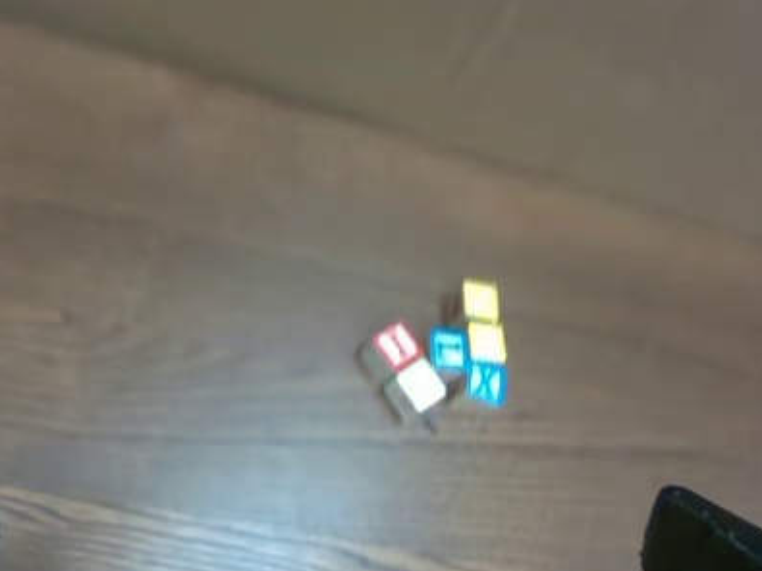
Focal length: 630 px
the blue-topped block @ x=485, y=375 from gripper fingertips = 40.2 centimeters
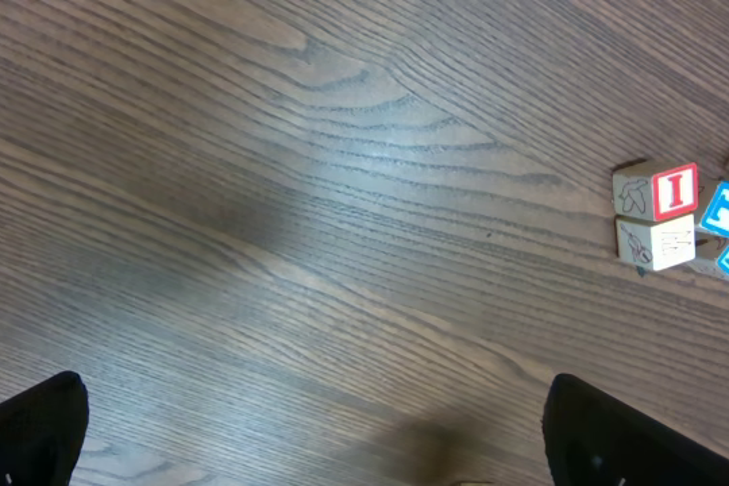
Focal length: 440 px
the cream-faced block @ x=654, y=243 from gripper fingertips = 28.4 centimeters
